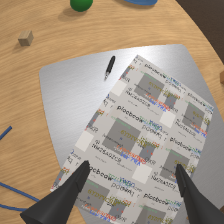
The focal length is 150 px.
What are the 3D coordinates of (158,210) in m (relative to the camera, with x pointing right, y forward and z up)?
(0.070, 0.203, -0.168)

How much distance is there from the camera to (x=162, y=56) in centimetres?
29.8

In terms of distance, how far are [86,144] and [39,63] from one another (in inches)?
6.96

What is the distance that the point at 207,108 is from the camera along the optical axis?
0.903 ft

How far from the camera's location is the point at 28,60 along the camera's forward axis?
10.06 inches

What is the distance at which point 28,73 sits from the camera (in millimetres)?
248

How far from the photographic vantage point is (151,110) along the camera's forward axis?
0.256 meters

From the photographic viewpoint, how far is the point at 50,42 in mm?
274

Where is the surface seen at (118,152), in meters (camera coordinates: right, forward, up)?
(0.009, 0.227, -0.064)

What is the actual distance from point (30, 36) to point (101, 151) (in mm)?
272

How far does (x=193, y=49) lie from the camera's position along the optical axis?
0.328m

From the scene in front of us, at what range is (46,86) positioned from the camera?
24.4 cm

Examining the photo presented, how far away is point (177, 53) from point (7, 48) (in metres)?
0.396

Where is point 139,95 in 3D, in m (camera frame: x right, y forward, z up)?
(0.048, 0.261, 0.030)

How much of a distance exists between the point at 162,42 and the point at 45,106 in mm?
291

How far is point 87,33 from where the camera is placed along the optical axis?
0.292m

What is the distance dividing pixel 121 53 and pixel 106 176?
23.0cm
